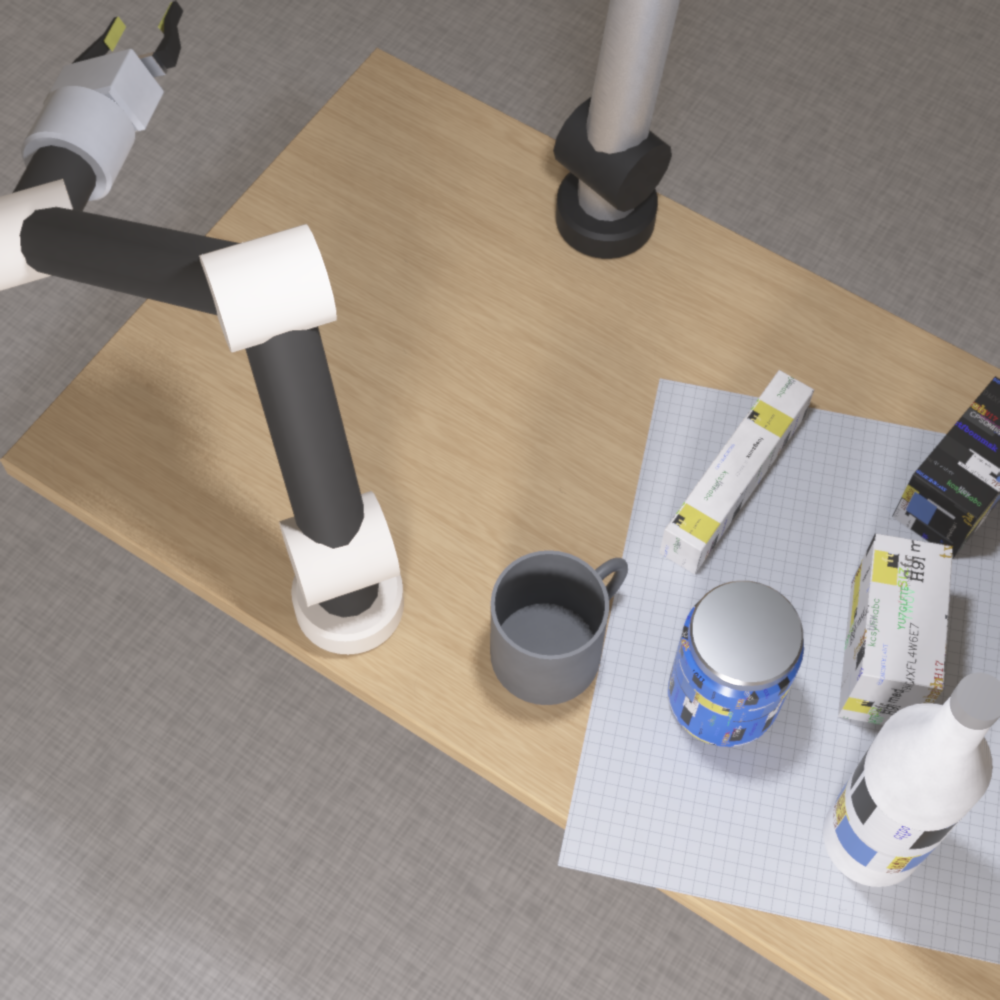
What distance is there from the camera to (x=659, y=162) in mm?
1391

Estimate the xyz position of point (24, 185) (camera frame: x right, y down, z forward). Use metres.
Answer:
(-0.357, -0.236, 1.216)

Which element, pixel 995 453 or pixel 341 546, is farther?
pixel 995 453

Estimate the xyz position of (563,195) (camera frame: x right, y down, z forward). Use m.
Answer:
(0.057, -0.274, 1.456)

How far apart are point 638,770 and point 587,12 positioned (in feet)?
5.149

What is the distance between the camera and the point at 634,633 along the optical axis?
1.298 metres

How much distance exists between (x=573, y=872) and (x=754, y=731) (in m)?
0.708

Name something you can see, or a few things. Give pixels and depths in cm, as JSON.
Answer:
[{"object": "jar", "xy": [735, 663], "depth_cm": 114.7}, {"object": "box", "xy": [735, 472], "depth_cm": 131.4}]

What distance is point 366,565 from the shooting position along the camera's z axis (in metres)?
1.189

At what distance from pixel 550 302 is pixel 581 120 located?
0.163 meters

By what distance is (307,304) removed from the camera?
3.445 feet

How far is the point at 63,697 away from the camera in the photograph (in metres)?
1.971

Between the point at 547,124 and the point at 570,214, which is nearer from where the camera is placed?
the point at 570,214

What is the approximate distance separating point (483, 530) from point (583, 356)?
0.627 feet

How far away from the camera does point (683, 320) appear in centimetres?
143.7

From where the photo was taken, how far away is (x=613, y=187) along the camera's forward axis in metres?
1.371

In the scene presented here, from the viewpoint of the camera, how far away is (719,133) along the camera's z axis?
7.817 feet

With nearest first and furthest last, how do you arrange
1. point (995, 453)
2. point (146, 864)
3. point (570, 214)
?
point (995, 453) → point (570, 214) → point (146, 864)
